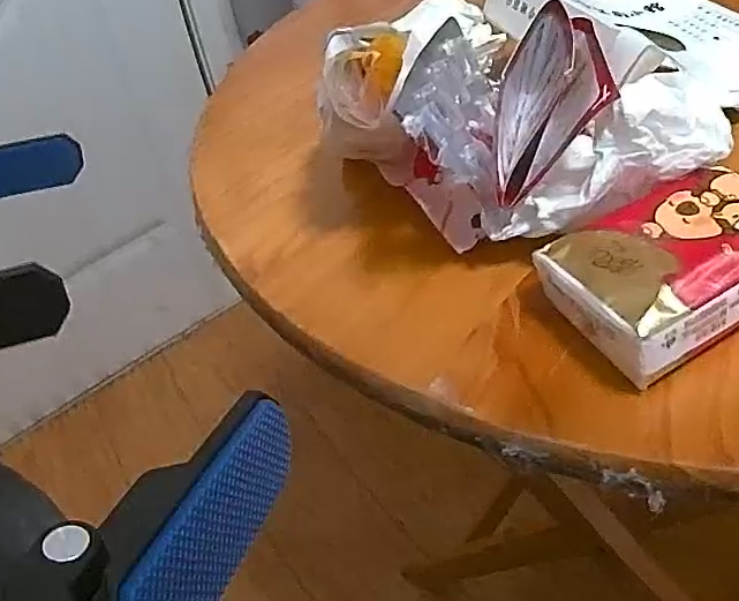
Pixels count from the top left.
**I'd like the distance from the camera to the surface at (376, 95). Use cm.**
Depth: 24.4 centimeters.

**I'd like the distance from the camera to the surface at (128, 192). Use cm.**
Depth: 127.7 centimeters.

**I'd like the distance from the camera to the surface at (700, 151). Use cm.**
Depth: 20.9 centimeters.

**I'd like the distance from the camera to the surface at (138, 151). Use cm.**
Depth: 123.7 centimeters.

